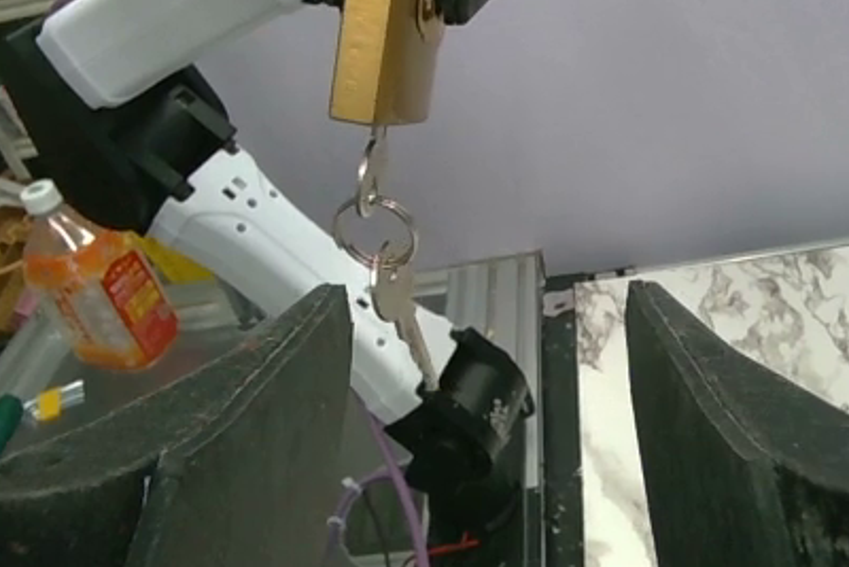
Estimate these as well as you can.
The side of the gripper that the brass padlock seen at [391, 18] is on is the left.
